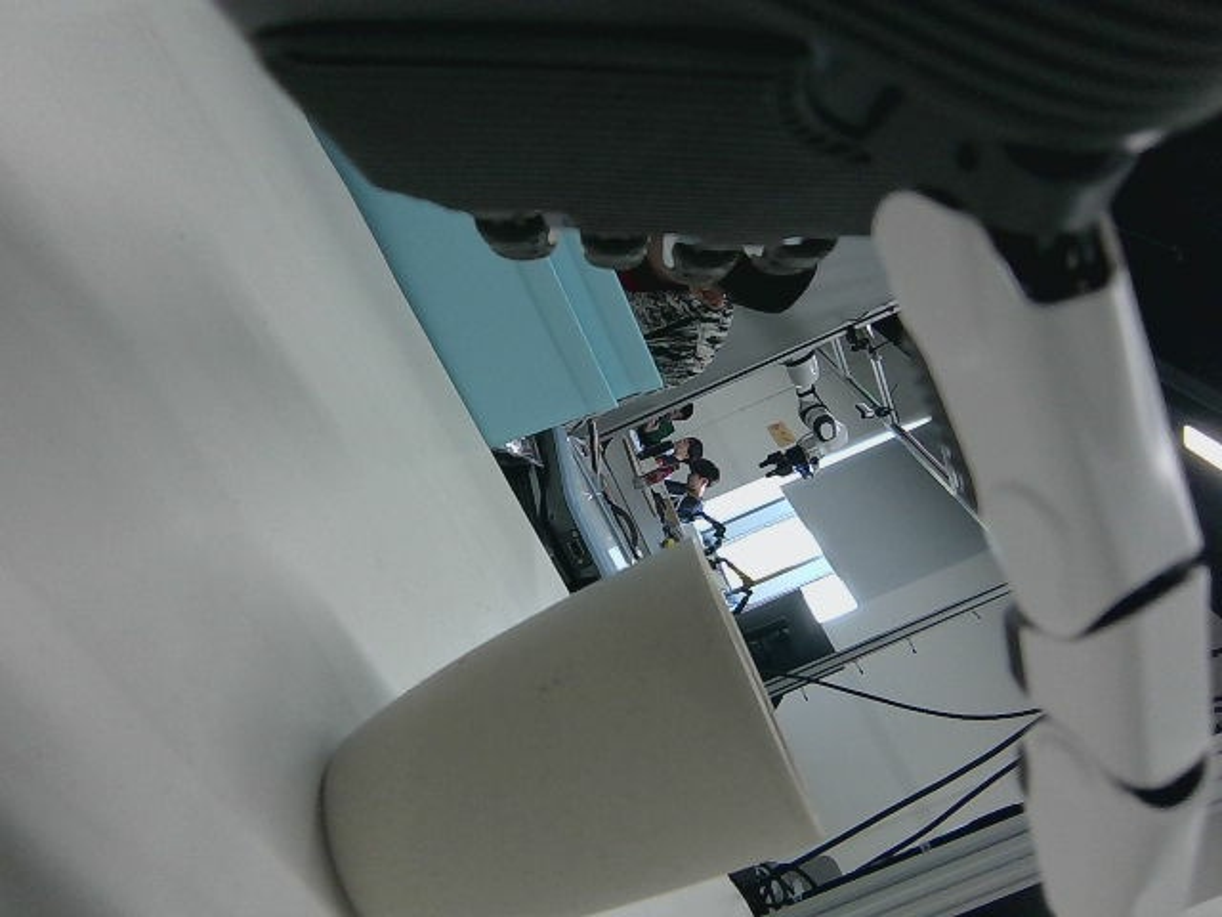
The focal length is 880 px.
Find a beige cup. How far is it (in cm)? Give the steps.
Pixel: (596, 763)
Endpoints: (335, 859), (762, 688)
Size in pixels = √((762 - 335)² + (859 - 688)²) = 460 px
Real size ≈ 10.7 cm
Depth = focal length × real size / size in pixels = 880 × 10.7 / 460 = 20.5 cm
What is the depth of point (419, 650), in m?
0.313
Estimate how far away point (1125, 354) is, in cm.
7.3
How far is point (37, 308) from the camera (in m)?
0.187
